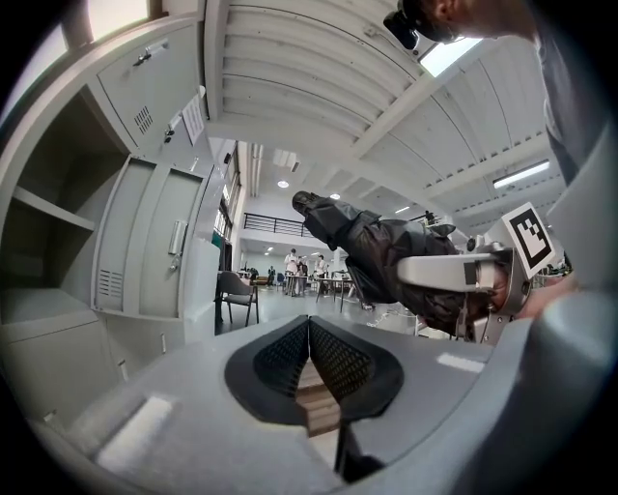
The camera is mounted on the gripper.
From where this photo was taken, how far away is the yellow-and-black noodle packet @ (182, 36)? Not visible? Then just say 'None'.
None

How far away does the umbrella @ (377, 247) sit from the point where this was shot? Not visible? Then just say 'None'.
Roughly 0.144 m.

What distance is the spot at pixel (394, 129) from the camera at?
Roughly 1.439 m.

